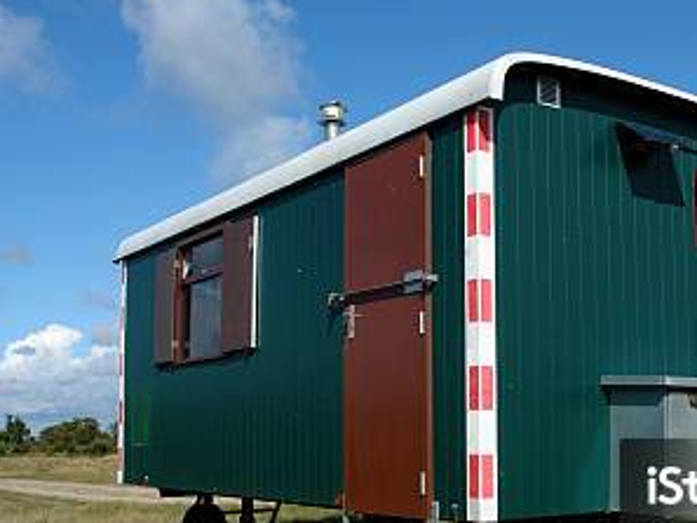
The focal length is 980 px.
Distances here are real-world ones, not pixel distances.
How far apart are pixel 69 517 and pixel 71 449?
51873 mm

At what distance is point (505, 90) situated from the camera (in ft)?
20.3

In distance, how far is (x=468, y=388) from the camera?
580cm

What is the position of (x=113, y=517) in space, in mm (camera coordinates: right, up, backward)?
(-3844, -4235, -16655)

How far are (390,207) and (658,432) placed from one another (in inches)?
93.5

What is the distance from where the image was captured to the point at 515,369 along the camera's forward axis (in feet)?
19.4

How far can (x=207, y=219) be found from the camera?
9.67 m

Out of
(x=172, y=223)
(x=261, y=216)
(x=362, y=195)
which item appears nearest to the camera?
(x=362, y=195)

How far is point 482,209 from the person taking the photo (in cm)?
593

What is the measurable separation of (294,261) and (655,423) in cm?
321

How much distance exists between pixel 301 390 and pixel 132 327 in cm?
428

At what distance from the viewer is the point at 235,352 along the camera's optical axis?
8995 mm

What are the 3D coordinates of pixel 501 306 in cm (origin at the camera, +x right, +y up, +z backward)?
(92, -27, -592)

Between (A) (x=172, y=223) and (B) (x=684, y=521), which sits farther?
(A) (x=172, y=223)

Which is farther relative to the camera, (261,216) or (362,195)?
(261,216)

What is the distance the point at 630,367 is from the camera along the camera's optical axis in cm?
640

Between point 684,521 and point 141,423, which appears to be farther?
point 141,423

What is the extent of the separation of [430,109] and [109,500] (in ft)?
63.5

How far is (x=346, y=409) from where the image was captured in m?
7.12

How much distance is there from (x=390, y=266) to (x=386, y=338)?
0.50 meters

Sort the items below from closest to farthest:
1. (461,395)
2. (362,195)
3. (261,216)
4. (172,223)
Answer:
1. (461,395)
2. (362,195)
3. (261,216)
4. (172,223)

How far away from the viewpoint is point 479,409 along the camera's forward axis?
571 cm

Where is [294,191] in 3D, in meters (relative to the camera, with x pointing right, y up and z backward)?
(-0.42, 0.56, -8.18)
